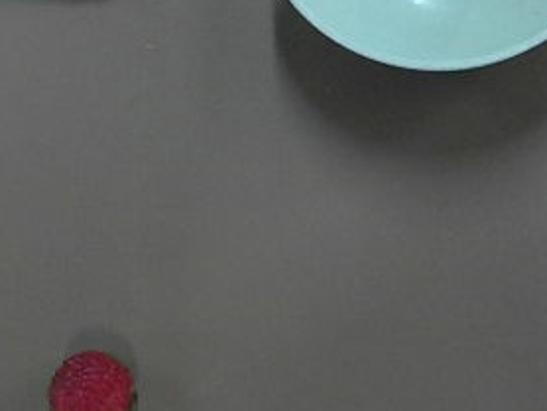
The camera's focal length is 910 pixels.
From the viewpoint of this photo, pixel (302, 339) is 36.4 cm away.
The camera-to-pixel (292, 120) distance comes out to 37.1 cm.
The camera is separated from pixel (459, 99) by 35.2 cm.
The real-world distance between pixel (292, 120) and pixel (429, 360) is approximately 10.9 cm.
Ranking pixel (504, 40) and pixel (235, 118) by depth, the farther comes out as pixel (235, 118).
